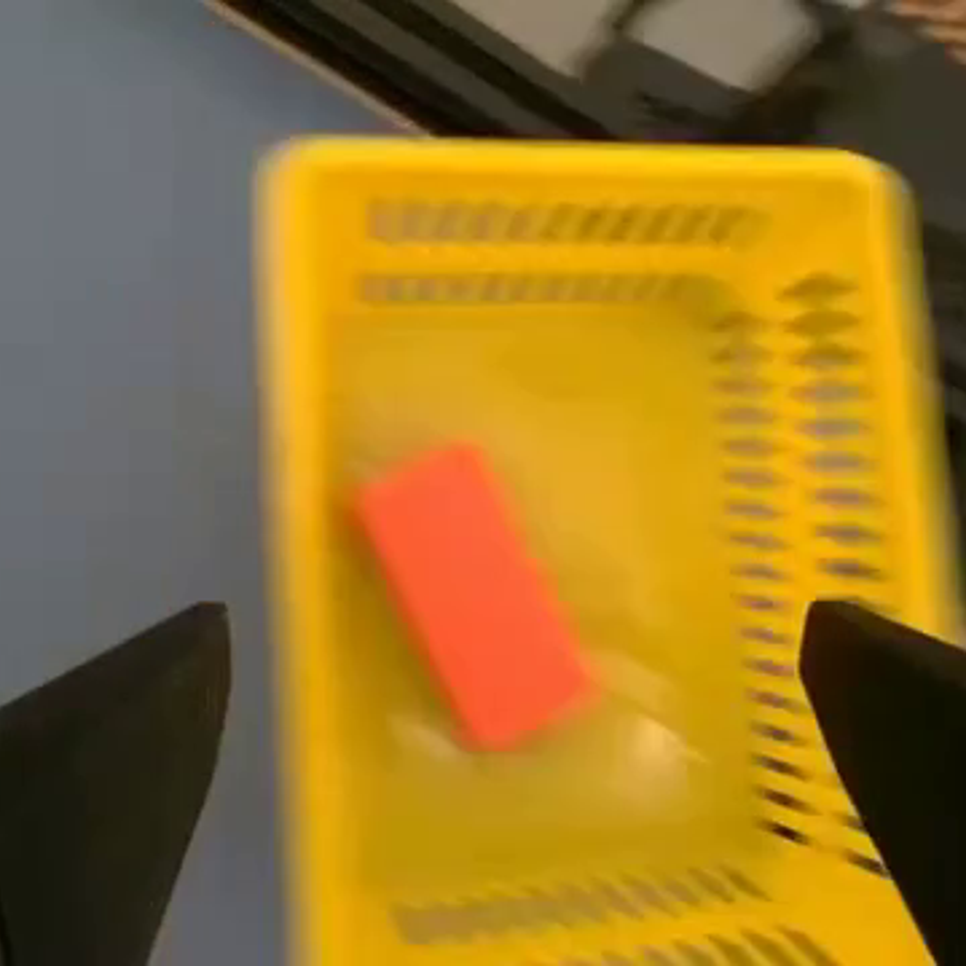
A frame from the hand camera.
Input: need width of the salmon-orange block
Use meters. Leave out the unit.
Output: 0.028
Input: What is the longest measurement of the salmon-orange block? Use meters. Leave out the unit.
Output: 0.057
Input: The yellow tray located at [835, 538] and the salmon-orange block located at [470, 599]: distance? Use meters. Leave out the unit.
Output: 0.076
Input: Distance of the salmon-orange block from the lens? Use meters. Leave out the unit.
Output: 0.164
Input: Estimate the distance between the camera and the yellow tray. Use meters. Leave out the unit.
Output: 0.176
